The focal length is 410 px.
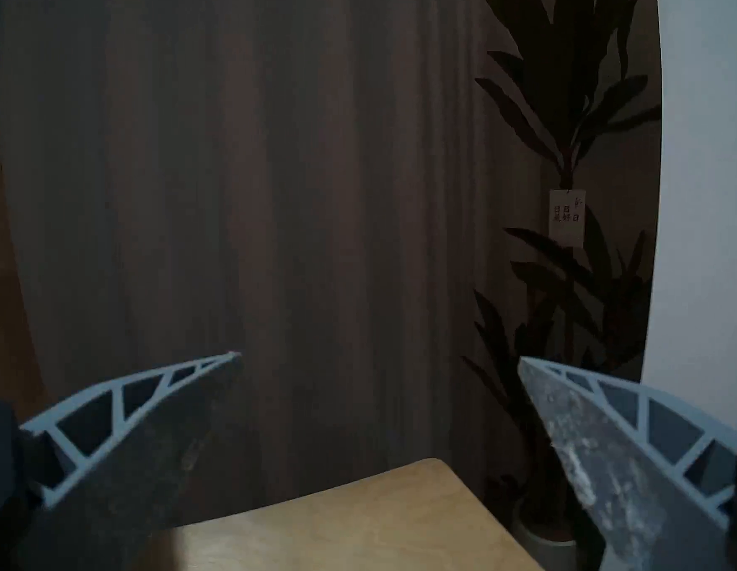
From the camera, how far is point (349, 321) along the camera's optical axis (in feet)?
3.291

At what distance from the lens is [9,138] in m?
0.696

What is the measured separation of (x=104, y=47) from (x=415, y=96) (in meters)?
0.695

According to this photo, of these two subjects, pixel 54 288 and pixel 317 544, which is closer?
pixel 317 544

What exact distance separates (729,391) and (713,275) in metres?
0.131

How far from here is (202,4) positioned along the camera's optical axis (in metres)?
0.758

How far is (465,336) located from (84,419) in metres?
1.127

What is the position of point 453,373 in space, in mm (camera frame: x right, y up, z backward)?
(238, -251, -1155)

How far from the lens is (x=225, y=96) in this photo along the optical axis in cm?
80.8

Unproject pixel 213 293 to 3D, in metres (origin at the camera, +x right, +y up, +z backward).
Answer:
(-0.338, -0.022, -0.885)

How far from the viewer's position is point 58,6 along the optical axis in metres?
0.672

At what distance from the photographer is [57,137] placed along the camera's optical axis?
73.0 cm

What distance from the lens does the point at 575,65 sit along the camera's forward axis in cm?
81.4

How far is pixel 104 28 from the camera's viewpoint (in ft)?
2.352

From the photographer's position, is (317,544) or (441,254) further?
(441,254)

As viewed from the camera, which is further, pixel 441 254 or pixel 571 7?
pixel 441 254

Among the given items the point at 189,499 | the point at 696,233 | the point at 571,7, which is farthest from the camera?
the point at 189,499

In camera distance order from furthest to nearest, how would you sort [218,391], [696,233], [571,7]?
1. [571,7]
2. [696,233]
3. [218,391]

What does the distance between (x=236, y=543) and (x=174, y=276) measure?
0.589 meters

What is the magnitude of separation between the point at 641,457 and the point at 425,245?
997 millimetres

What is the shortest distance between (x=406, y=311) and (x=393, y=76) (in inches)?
23.01

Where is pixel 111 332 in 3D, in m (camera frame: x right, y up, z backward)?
(-0.542, -0.105, -0.833)

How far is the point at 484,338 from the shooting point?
1.044m
